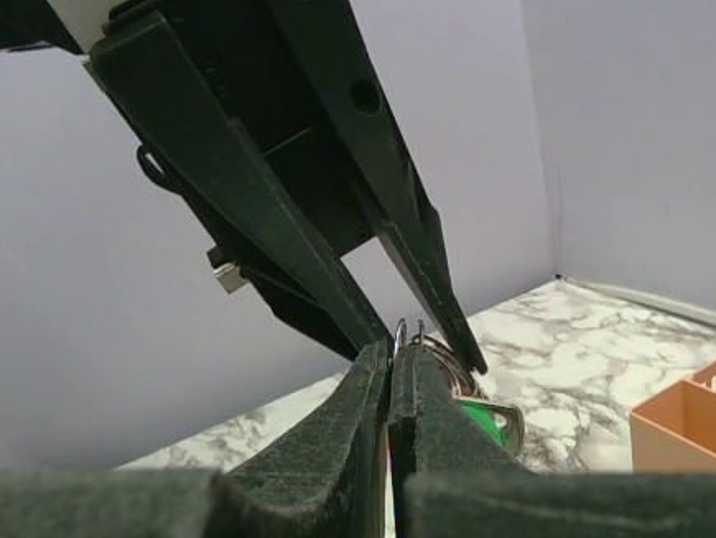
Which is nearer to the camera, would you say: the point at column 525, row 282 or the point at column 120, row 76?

the point at column 120, row 76

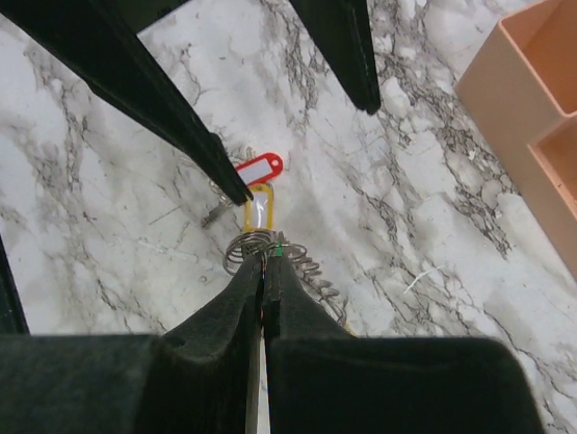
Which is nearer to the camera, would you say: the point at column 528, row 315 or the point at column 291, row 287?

the point at column 291, row 287

